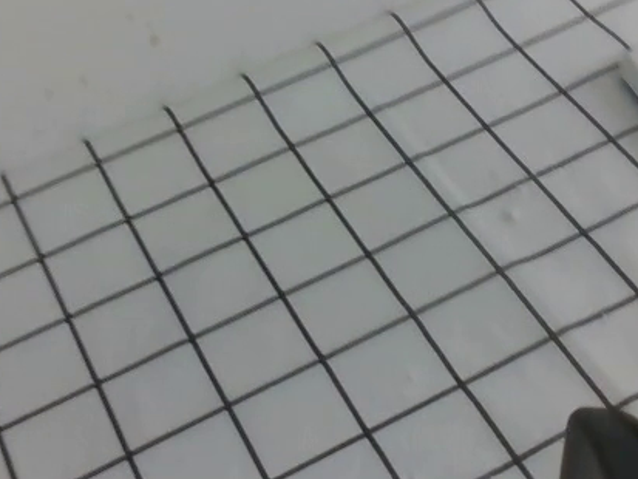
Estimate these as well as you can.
Query: Estimate the true distance between point (610, 25) and point (365, 167). (Unit: metres) Tell me briefly.
Result: ~0.197 m
Query: Estimate the true distance between point (601, 311) and point (285, 472). (Unit: metres) Tell me briefly.
Result: ~0.185 m
Query: Estimate the true distance between point (198, 136) and point (360, 249). (Unit: metres) Tell me briefly.
Result: ~0.133 m
Query: camera to point (360, 249) distance pls
(Unit: metres) Tell me briefly.
Result: 0.521 m.
Query: For this image, determine the depth of point (610, 25). (Unit: metres) Tell me briefly.
Result: Close to 0.619 m.
Query: Where along the depth axis is point (365, 167), counting from the camera, in metres? Tell me briefly.
Result: 0.557 m from the camera.
Query: Work out whether point (285, 472) or point (502, 25) is the more distant one. Tell me briefly.
Result: Point (502, 25), by depth.
